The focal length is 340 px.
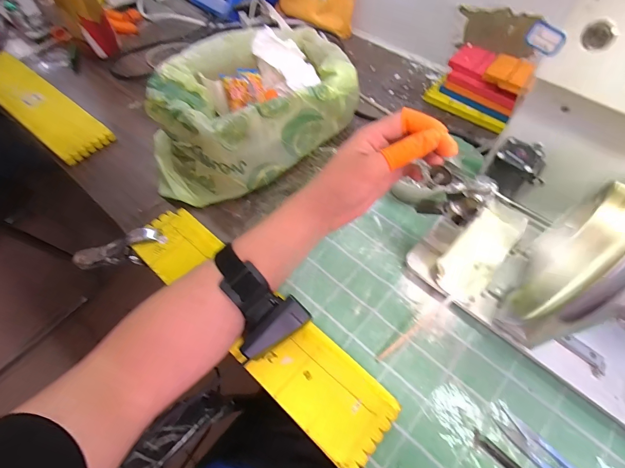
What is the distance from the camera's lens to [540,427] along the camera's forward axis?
1.080ft

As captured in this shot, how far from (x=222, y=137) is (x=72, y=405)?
0.947ft

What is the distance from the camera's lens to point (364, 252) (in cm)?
43.3

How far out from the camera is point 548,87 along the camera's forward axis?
32.9cm

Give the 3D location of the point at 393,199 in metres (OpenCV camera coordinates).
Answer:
(0.114, -0.048, 0.477)

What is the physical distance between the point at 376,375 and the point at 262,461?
0.186 metres

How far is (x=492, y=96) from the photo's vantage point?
1.777 ft

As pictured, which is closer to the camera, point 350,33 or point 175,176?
point 175,176

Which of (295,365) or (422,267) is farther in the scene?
(422,267)

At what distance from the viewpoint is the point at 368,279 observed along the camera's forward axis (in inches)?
16.15

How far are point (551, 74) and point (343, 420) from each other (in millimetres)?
362

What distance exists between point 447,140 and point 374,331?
0.212 meters

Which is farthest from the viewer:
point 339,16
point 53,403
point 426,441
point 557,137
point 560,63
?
point 339,16

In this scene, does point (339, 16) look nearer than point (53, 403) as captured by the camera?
No

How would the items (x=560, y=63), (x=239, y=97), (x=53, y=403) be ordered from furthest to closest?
1. (x=239, y=97)
2. (x=560, y=63)
3. (x=53, y=403)

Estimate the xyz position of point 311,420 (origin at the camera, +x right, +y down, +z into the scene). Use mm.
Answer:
(-1, 171, 314)

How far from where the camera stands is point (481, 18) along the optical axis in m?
0.547

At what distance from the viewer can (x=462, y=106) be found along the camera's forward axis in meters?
0.572

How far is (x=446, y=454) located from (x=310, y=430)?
129 mm

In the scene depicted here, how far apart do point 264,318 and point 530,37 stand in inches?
13.48

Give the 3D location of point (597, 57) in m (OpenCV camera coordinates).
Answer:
(0.229, -0.142, 0.275)

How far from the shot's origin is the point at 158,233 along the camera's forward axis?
41.7cm

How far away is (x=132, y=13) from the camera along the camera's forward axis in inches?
29.44
